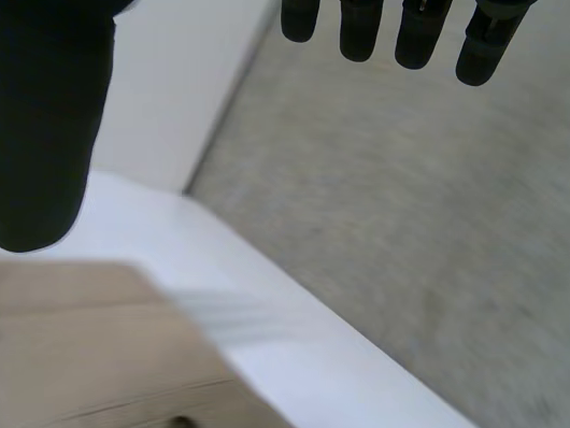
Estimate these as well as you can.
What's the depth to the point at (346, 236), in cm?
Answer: 73.7cm.
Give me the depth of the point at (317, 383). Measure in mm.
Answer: About 470mm from the camera.
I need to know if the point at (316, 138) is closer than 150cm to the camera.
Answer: Yes
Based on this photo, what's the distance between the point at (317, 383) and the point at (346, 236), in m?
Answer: That's roughly 0.314m.
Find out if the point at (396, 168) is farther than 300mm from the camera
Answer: Yes
